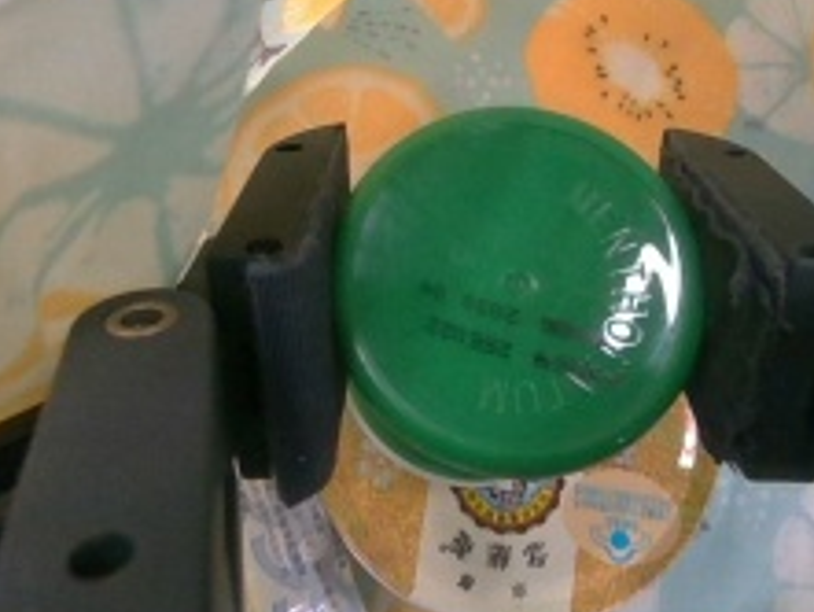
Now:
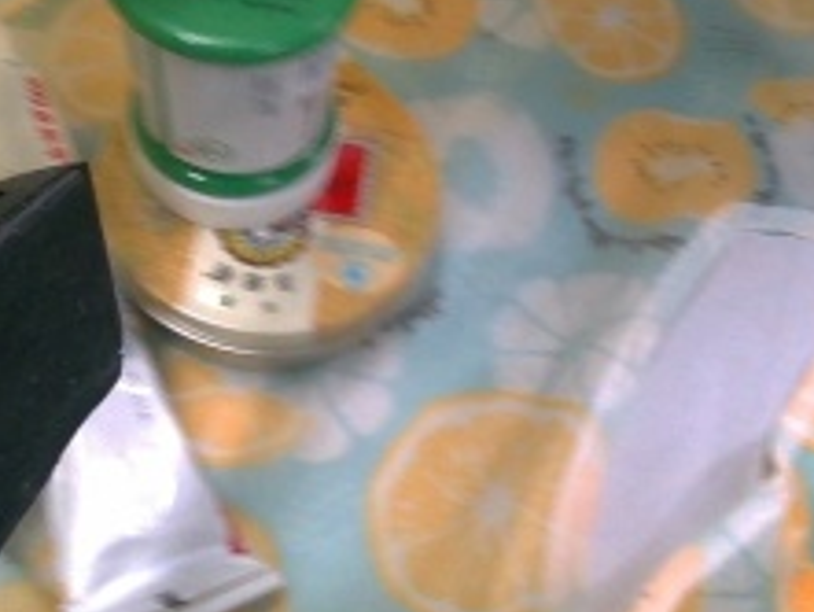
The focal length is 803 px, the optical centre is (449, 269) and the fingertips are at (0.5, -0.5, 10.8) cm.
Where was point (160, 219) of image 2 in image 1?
[387, 470]
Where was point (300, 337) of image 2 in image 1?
out of view
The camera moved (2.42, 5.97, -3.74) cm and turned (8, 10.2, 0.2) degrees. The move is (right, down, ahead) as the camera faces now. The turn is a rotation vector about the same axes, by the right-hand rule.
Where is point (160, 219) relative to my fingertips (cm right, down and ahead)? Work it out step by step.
In image 1: (387, 470)
Lens distortion: small
With the camera's turn undone = (387, 470) rotated by (-8, -10.2, -0.2) degrees = (234, 604)
Shift in y = 604 - 219 = 385 px
Pixels from centre = 604 - 269 = 335 px
Depth = (focal length × move down - pixels from centre × move ahead) / shift = (803 × 5.97 - 335 × (-3.74)) / 385 = (4793.91 - (-1252.9)) / 385 = 6046.81 / 385 = 15.7 cm
Right of the camera = (x - centre x) × depth / focal length = (160 - 449) × 15.7 / 803 = -5.7 cm
Down from the camera = (y - centre y) × depth / focal length = (219 - 269) × 15.7 / 803 = -1.0 cm
From the fingertips = (right, down, depth) - fingertips = (-5.7, -1.0, 15.7) - (0.5, -0.5, 10.8) = (-6.2, -0.5, 4.9) cm
If I closed now, would that point be between the fingertips? no
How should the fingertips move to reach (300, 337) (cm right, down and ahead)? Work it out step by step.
In image 1: out of view, so can't triangulate
Estimated depth ≈ 15.5 cm
Right of the camera = (x - centre x) × depth / focal length = (300 - 449) × 15.5 / 803 = -2.9 cm
Down from the camera = (y - centre y) × depth / focal length = (337 - 269) × 15.5 / 803 = 1.3 cm
From the fingertips = (right, down, depth) - fingertips = (-2.9, 1.3, 15.5) - (0.5, -0.5, 10.8) = (-3.4, 1.8, 4.7) cm
If I closed now, would that point be between the fingertips? no
